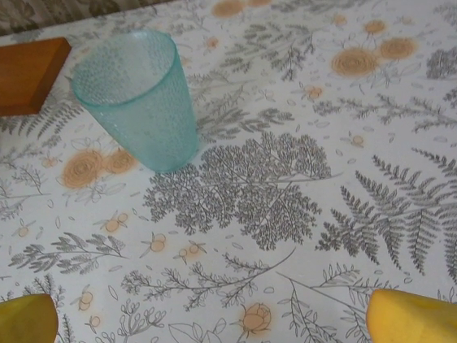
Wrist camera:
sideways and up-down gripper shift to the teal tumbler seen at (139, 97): 4 cm to the left, then 4 cm up
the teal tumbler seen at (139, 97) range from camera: 19 cm
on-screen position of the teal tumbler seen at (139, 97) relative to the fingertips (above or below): above
